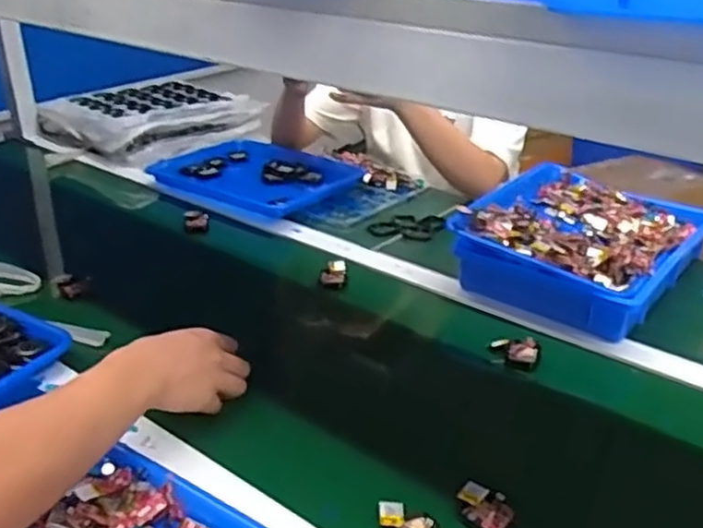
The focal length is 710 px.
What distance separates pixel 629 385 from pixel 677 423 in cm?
6.6

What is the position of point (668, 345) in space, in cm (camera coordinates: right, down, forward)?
(36.0, 9.3, 79.9)

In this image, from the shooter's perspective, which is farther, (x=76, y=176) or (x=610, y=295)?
(x=76, y=176)

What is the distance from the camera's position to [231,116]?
4.616ft

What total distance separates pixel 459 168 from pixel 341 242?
23.4 centimetres

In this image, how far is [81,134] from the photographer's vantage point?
130.7 centimetres

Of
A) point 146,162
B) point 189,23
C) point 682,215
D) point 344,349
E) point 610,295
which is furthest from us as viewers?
point 344,349

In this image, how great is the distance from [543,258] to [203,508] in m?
0.472

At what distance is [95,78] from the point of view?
4.944 ft

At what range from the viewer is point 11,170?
140.9cm

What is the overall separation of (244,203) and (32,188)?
58.7cm

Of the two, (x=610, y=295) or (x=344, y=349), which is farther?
(x=344, y=349)

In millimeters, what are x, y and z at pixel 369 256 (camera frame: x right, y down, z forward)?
(25, -11, 995)

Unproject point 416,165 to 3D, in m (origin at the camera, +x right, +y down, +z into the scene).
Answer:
(0.123, -0.185, 1.337)

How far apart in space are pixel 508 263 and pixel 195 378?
396 mm

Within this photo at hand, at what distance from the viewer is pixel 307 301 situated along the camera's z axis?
1241mm

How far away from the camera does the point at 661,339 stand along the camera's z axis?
2.657 feet

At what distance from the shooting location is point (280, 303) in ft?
4.004

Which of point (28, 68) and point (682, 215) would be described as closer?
point (682, 215)

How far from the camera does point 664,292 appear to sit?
0.894 meters

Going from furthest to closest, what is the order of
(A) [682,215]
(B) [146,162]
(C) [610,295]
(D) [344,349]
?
(D) [344,349] > (B) [146,162] > (A) [682,215] > (C) [610,295]

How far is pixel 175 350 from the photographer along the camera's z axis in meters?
0.626

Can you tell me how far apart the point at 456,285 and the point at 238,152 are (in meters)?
0.550
